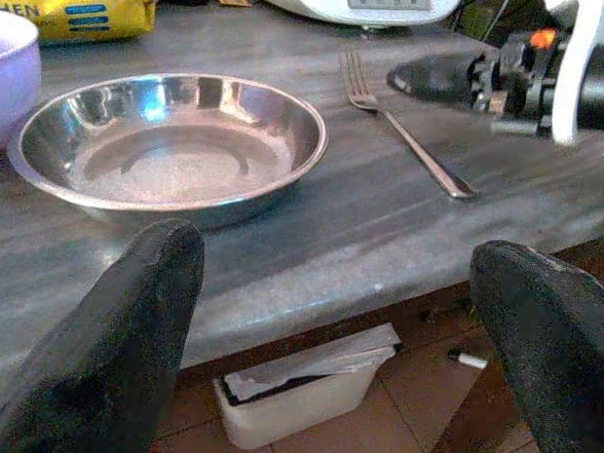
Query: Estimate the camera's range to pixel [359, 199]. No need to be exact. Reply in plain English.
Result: Approximately 235 mm.
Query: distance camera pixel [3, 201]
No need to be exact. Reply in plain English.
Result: Roughly 208 mm.
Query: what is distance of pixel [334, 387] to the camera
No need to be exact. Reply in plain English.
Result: It's roughly 743 mm from the lens.
